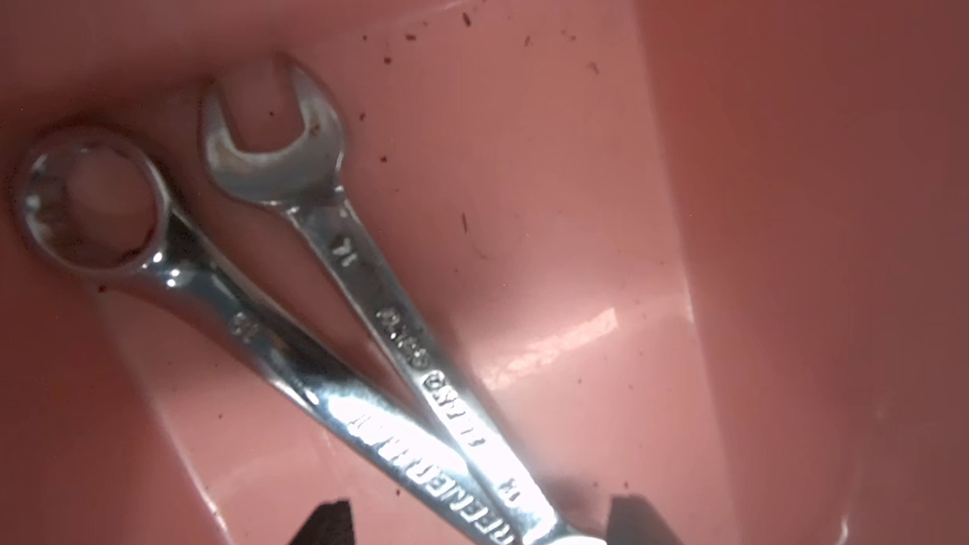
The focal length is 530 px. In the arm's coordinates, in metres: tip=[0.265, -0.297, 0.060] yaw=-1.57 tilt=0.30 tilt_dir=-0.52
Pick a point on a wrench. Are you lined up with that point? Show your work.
Wrench: pixel (290, 179)
Going straight down, the gripper lands at: (464, 382)
Offset right in the image ≈ -0.039 m
Offset up in the image ≈ 0.050 m
Image right, in the arm's axes = (cos(yaw), sin(yaw)) = (cos(-1.57), sin(-1.57)) = (0.001, -1.000)
Image up, in the arm's axes = (-sin(yaw), cos(yaw)) = (1.000, 0.001)
Move = offset right × image right + offset up × image up = -0.039 × (0.001, -1.000) + 0.050 × (1.000, 0.001) = (0.050, 0.039) m
Goal = tip + move = (0.265, -0.297) + (0.050, 0.039) = (0.315, -0.258) m
Distance to move = √(0.050² + 0.039²) = 0.063 m
Lined up (within 0.02 m)? 0.063 ≥ 0.02, so no
